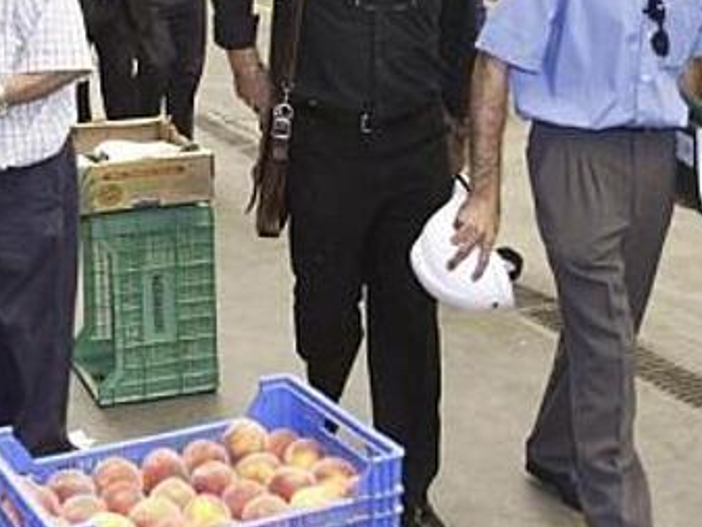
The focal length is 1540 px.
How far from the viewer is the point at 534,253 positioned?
610 centimetres

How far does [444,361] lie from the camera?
4.84 m

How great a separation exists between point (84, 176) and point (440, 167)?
1269mm

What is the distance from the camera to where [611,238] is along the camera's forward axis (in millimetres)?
3149

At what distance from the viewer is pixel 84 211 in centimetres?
436

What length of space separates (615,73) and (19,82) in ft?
4.18

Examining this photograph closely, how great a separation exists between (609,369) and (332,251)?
2.25 feet

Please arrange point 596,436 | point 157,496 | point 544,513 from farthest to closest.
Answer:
point 544,513, point 596,436, point 157,496

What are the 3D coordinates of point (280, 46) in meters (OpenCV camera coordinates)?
(-0.16, -0.49, 3.43)

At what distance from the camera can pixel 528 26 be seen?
3085 mm

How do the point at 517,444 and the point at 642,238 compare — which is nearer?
the point at 642,238

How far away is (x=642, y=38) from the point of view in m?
3.09

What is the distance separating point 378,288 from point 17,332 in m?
0.84

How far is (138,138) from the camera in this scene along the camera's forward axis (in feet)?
15.7

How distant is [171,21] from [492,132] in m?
4.03

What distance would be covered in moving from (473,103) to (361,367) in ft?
6.03

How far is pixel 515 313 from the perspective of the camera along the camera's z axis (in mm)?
5368

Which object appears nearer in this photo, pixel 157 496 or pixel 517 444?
pixel 157 496

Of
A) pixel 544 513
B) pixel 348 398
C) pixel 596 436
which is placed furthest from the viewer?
pixel 348 398

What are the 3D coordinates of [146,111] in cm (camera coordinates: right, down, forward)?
(-91, -67, 681)

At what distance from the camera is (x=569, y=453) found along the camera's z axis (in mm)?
3874

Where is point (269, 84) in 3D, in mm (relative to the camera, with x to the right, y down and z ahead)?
(-186, -410, 3507)

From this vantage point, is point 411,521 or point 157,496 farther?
point 411,521
